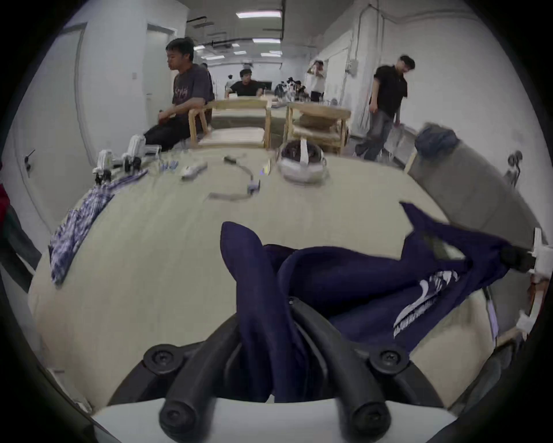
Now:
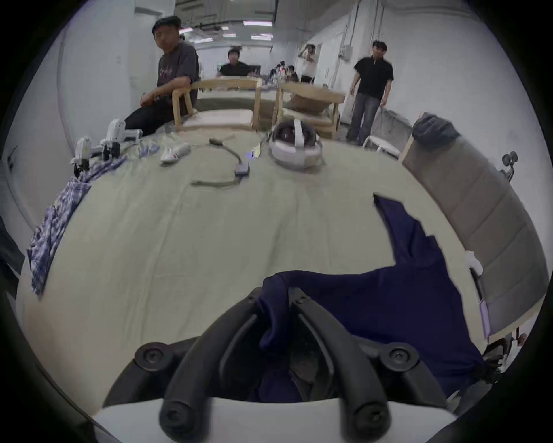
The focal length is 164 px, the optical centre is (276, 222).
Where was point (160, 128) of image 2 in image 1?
[177, 144]
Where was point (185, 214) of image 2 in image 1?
[204, 223]
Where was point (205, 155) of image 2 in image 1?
[221, 172]
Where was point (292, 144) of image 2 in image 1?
[298, 162]
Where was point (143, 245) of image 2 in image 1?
[165, 248]
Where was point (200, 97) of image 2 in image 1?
[214, 115]
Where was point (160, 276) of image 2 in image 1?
[180, 274]
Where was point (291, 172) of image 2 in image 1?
[298, 187]
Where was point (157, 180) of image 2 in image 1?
[178, 193]
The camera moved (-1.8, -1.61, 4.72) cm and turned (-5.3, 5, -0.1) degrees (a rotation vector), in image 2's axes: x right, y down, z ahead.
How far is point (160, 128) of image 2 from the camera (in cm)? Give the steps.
In image 1: (177, 144)
Lens distortion: too large to triangulate
Depth by eye ~ 86.3 cm
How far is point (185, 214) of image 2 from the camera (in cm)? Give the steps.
In image 1: (204, 223)
Lens distortion: too large to triangulate
Depth by eye ~ 32.5 cm
